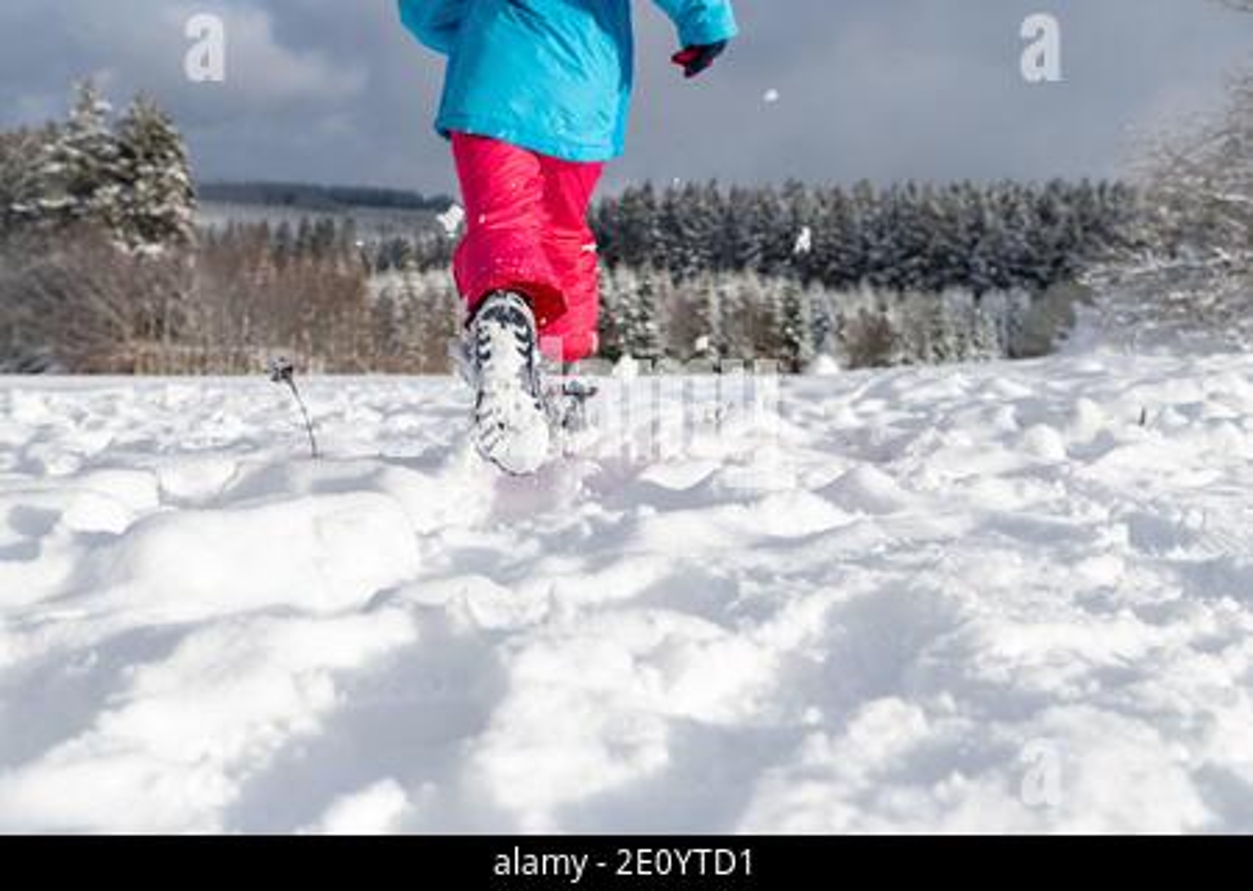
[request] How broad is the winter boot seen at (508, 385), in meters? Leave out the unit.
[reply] 0.07
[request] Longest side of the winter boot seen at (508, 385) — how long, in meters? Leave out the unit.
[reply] 0.21
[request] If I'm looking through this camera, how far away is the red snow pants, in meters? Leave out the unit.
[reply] 2.10
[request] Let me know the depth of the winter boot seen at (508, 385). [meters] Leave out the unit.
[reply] 1.97
